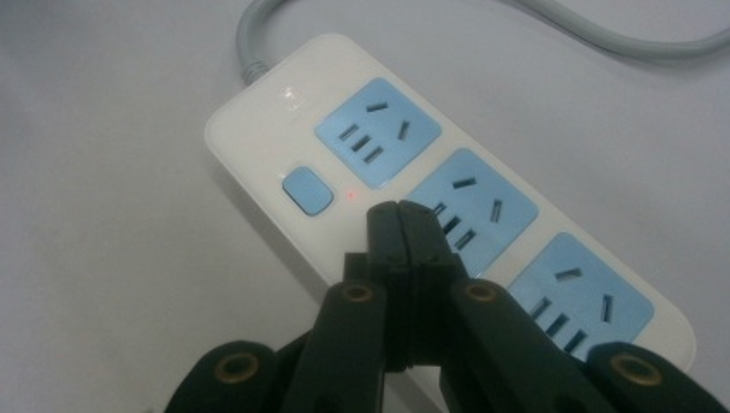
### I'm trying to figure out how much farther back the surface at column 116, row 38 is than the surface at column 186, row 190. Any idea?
Around 32 mm deeper.

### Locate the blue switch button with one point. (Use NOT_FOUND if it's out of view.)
column 309, row 190

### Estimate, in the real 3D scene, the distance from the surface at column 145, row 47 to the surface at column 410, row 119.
Looks like 150 mm.

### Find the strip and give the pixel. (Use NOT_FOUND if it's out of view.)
column 300, row 110

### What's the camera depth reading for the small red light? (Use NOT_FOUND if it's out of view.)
Roughly 125 mm from the viewpoint.

